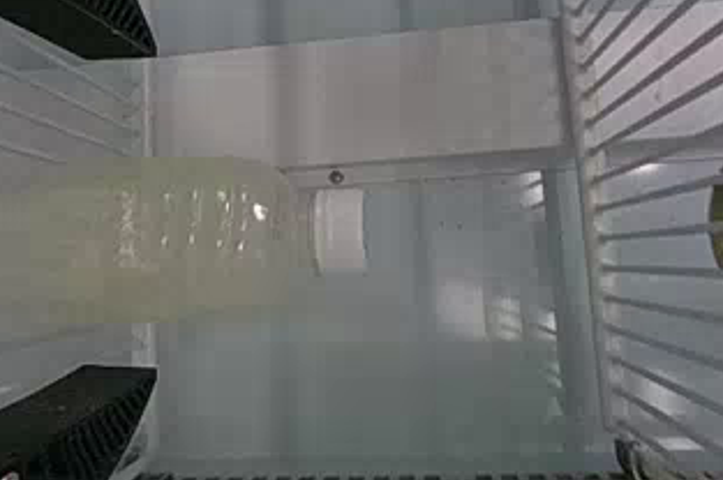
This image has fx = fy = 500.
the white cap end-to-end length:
2.8 cm
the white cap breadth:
1.7 cm
